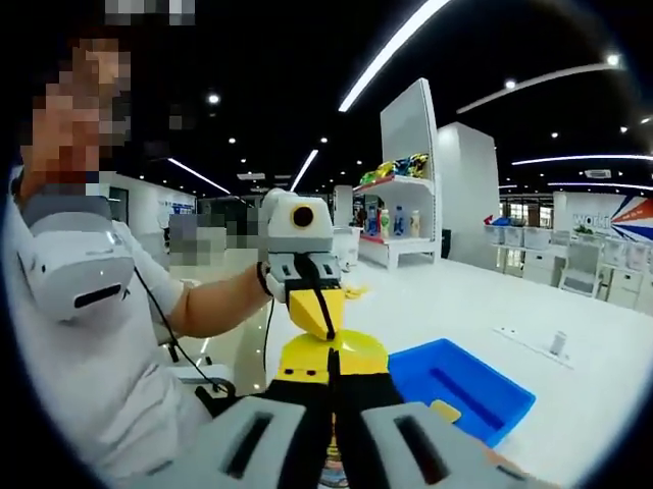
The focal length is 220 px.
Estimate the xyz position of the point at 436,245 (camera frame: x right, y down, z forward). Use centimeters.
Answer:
(62.4, -0.3, 125.6)

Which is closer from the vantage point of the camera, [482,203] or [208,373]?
[208,373]

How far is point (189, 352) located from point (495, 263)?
3.575 metres

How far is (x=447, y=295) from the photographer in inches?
28.87

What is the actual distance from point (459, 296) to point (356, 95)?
7.820 ft

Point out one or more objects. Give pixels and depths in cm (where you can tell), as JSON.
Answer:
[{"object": "white table", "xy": [570, 396]}, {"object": "blue box", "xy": [460, 381], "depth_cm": 27.0}, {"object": "yellow chip container", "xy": [359, 346]}]

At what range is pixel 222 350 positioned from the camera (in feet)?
5.114

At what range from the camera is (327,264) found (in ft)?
0.757

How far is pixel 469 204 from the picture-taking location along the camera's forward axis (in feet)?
8.312

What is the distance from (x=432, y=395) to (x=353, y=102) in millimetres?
2856

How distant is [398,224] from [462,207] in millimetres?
1671

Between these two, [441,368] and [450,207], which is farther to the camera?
[450,207]

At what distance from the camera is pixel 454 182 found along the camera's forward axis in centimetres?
260.1

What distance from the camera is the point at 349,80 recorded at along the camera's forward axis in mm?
2149

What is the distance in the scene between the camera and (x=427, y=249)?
1.240 meters

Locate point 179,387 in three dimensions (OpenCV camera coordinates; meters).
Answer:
(-0.276, 0.249, 0.234)

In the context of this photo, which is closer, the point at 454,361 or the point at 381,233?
the point at 454,361

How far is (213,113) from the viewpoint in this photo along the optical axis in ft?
8.282
